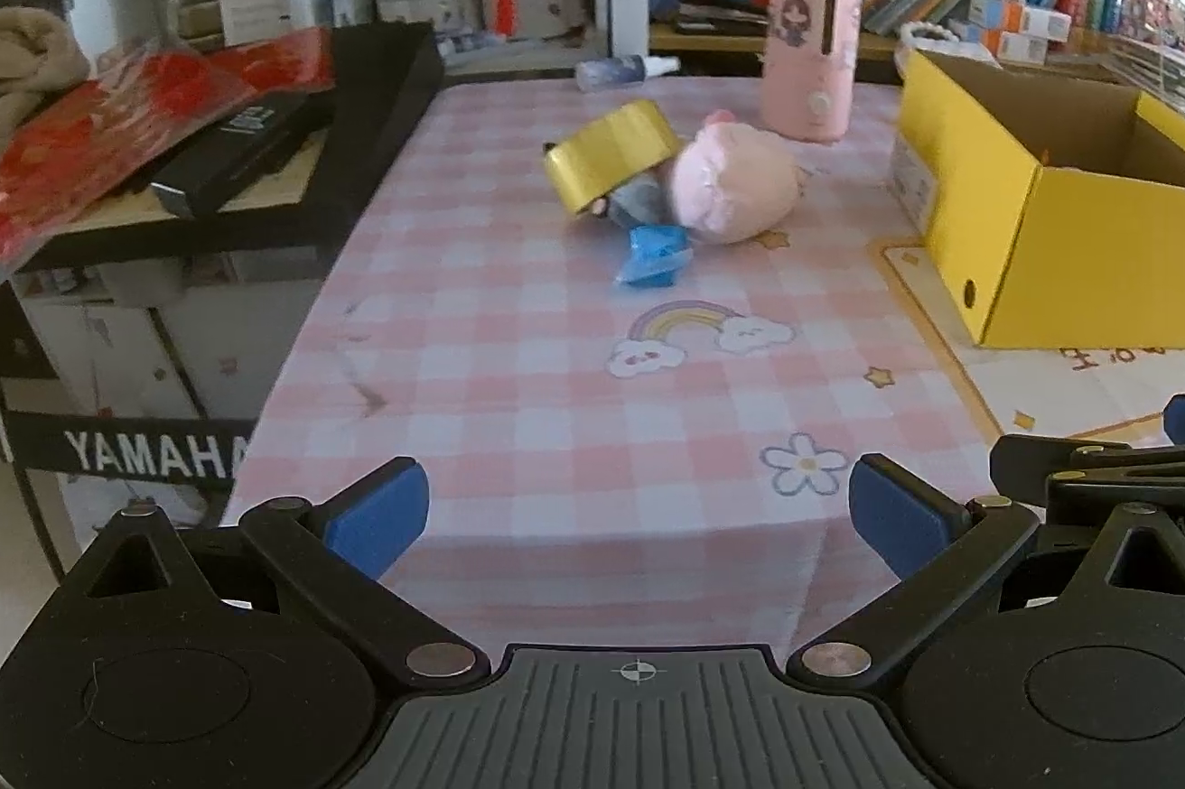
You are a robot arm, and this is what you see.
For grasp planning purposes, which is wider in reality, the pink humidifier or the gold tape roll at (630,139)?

The pink humidifier

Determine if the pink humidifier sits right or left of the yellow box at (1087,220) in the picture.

Left

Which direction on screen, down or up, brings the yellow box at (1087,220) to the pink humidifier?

Up

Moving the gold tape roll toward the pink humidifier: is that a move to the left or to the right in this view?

Right

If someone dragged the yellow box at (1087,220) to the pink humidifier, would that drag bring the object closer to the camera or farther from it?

Farther

